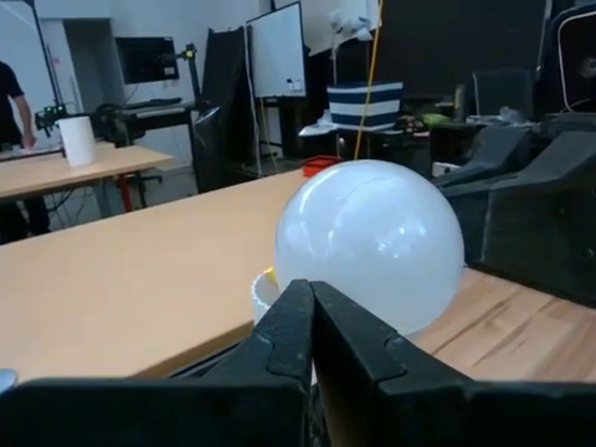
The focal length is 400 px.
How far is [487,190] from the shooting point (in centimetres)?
15.2

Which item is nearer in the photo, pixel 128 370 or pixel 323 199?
pixel 323 199

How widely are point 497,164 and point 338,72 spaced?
11.868 ft

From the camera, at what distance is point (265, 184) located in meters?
1.312

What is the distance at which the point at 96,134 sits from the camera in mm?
2923

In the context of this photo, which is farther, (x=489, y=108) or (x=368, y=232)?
(x=489, y=108)

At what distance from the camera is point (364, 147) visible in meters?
2.294

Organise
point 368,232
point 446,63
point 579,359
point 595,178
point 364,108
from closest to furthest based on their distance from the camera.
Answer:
point 368,232 → point 595,178 → point 579,359 → point 364,108 → point 446,63

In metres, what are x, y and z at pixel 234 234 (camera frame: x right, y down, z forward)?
(-0.149, 0.024, 0.918)

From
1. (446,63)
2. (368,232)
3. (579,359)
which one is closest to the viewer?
(368,232)

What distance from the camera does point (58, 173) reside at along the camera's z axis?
1.889 m

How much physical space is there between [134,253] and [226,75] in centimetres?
296.4

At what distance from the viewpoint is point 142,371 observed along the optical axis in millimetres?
489

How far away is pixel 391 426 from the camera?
5.2 cm

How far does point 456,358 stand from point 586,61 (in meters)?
0.380

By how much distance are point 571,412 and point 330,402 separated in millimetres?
52

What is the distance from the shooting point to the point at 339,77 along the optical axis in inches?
139.68

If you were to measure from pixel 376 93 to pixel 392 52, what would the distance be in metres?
1.391

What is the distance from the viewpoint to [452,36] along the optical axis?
2.986 m

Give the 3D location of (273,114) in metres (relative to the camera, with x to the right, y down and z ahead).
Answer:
(-0.233, -1.005, 3.725)

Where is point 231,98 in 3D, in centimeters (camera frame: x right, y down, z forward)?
(-57.5, -106.8, 341.3)

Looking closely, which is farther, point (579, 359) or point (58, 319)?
point (58, 319)

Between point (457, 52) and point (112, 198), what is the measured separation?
2.680 m
